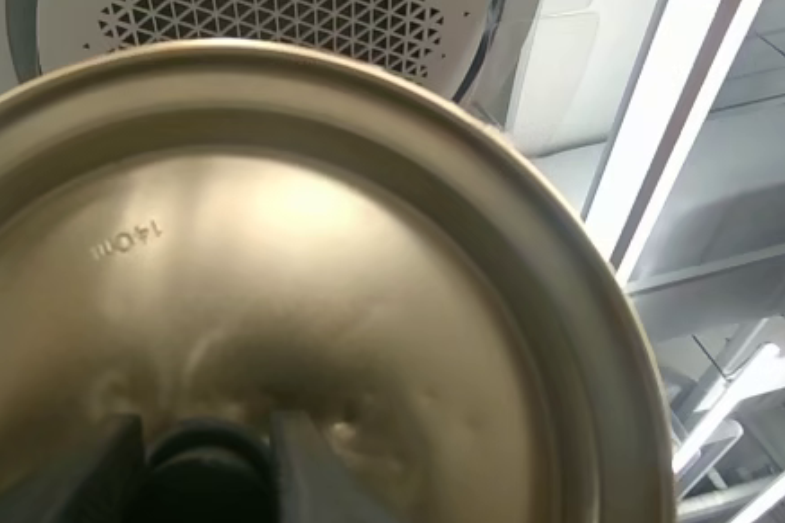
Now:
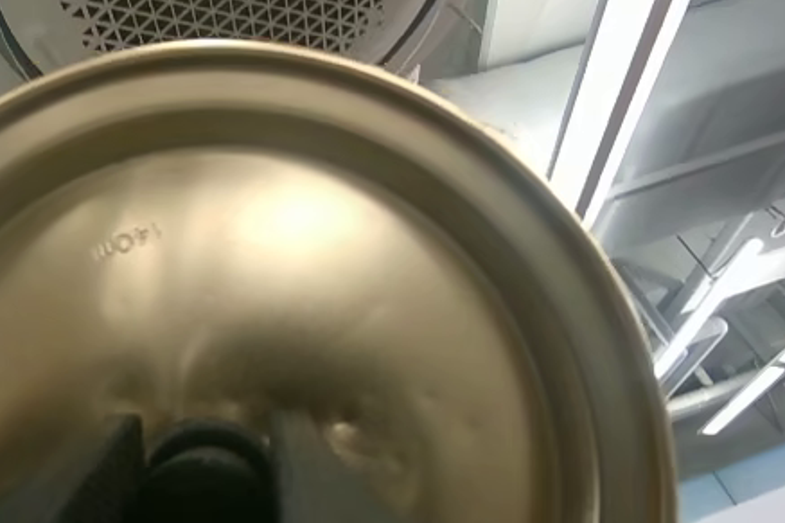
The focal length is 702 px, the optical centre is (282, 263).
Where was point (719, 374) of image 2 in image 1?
[733, 478]
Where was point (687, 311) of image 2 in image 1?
[701, 411]
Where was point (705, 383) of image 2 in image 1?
[718, 486]
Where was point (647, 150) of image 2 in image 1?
[663, 250]
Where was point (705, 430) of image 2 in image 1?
out of view
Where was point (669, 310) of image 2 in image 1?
[682, 408]
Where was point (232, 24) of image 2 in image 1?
hidden
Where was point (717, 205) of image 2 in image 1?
[732, 308]
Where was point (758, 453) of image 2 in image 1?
out of view
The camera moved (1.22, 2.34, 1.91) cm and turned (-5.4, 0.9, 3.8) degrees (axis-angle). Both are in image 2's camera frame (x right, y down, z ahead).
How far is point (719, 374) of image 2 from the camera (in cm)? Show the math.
Same point in image 1: (733, 478)
Lens distortion: small
With the camera's turn undone = (733, 478) rotated by (5.4, -0.9, -3.8) degrees = (719, 377)
Shift in y = 377 - 374 = 3 px, too small to triangulate
Depth by eye ~ 434.6 cm
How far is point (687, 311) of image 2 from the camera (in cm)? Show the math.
Same point in image 1: (701, 411)
Lens distortion: small
With the camera's turn undone = (701, 411) rotated by (5.4, -0.9, -3.8) degrees = (687, 315)
Shift in y = 315 - 311 = 4 px, too small to triangulate
Depth by eye ~ 329.1 cm
